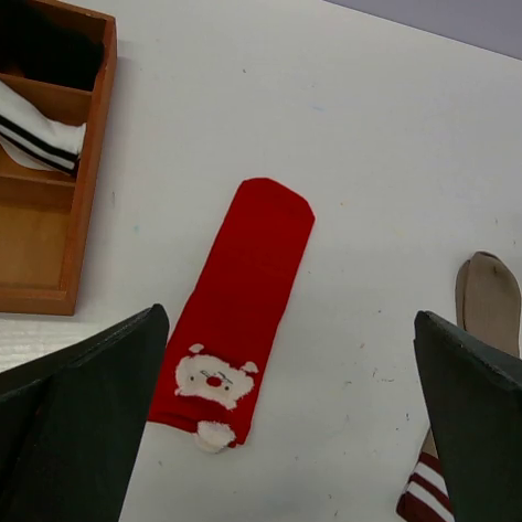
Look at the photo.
Input: Suppose a hand presses on the camera-view right side of the tan sock near (488, 295) and shoves it sideways; will the tan sock near (488, 295) go toward the gripper or away from the gripper?
Output: toward the gripper
Input: Suppose the tan sock near (488, 295) and the red sock near (217, 350) trade spots. Would the tan sock near (488, 295) then be the one farther left in the image?
Output: yes
